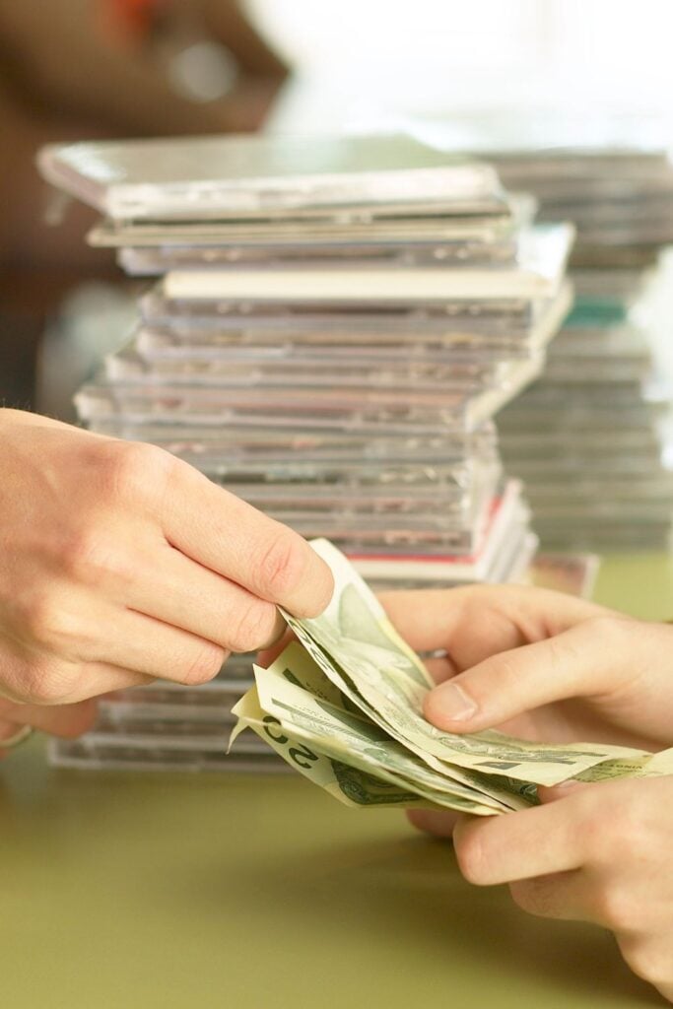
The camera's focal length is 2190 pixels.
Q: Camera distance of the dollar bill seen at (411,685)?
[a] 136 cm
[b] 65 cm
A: [b]
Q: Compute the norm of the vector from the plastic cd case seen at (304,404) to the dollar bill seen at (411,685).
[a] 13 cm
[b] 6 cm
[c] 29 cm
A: [a]
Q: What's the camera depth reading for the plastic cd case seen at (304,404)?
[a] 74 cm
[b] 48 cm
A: [a]
